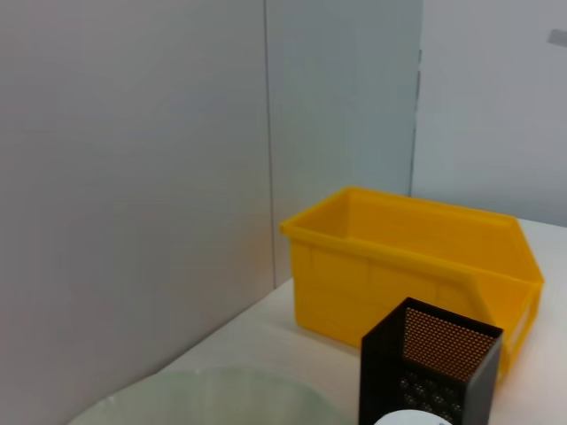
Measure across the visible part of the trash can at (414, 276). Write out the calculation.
Real size ≈ 24.7 cm
Edge pixels: (289, 244), (538, 309)
Size in pixels = √((538 - 289)² + (309 - 244)²) = 257 px
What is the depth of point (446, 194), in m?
0.933
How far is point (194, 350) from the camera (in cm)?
53.6
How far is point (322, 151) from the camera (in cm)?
67.3
